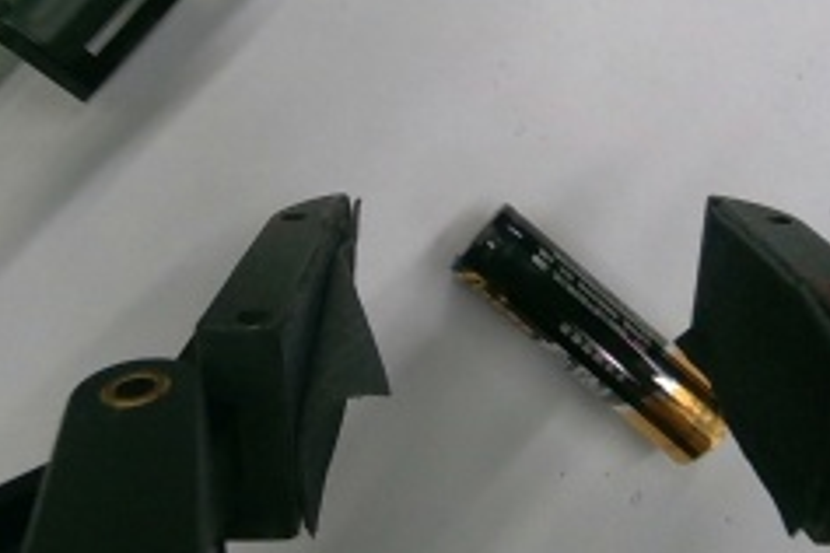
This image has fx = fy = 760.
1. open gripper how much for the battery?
0.5 in
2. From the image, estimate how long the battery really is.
1.9 in
